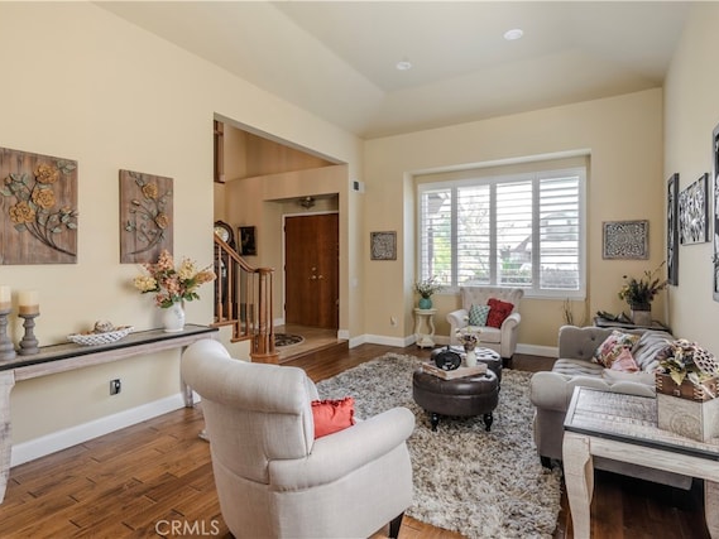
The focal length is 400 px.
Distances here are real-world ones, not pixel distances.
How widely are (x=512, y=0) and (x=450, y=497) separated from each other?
13.2 feet

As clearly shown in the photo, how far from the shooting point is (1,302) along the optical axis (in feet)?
8.10

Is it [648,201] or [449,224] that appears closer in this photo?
[648,201]

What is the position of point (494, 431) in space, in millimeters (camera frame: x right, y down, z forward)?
(1071, 1280, 3152)

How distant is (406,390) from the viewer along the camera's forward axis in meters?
4.16

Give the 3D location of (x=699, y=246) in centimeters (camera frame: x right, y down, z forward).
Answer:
(245, -16, 287)

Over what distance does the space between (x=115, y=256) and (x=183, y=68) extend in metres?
1.91

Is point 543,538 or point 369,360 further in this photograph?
point 369,360

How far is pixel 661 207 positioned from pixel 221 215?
6.94 m

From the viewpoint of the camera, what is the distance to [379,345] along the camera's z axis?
640cm

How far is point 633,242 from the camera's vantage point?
470 cm

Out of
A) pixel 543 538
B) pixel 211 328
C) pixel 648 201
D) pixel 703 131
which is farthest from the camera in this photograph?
pixel 648 201

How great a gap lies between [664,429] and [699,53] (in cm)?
271

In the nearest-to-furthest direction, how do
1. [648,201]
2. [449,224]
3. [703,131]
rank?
[703,131] → [648,201] → [449,224]

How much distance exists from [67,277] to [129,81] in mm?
1723

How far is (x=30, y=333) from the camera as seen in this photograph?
8.67 ft

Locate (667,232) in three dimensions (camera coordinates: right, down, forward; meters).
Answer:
(3.18, -0.38, 4.11)

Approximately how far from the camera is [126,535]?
2.04 meters

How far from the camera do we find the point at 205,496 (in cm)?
237

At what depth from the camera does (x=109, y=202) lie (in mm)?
3266

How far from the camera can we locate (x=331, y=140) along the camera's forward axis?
19.0ft

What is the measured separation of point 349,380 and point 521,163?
12.7 feet

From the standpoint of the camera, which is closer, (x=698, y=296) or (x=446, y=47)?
(x=698, y=296)
